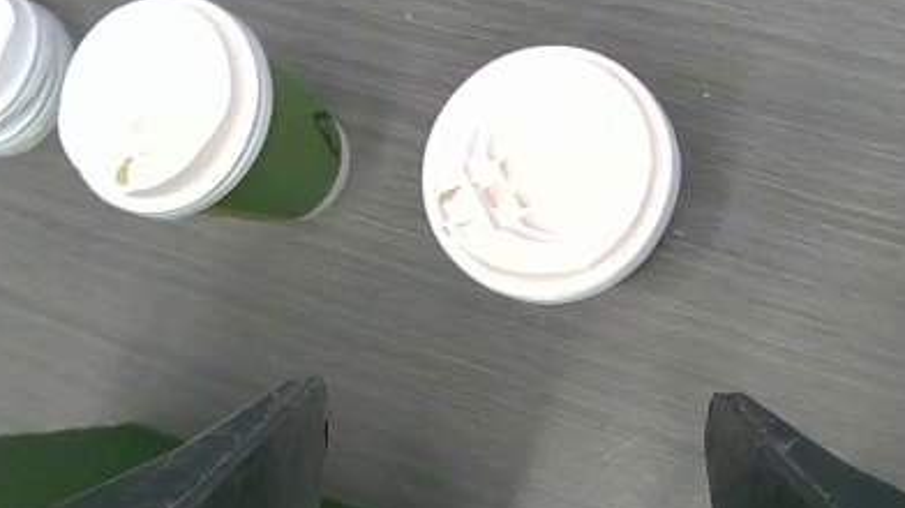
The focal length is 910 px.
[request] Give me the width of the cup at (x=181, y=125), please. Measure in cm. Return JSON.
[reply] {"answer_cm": 10.9}
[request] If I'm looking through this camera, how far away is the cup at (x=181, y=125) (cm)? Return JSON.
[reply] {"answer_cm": 34.8}
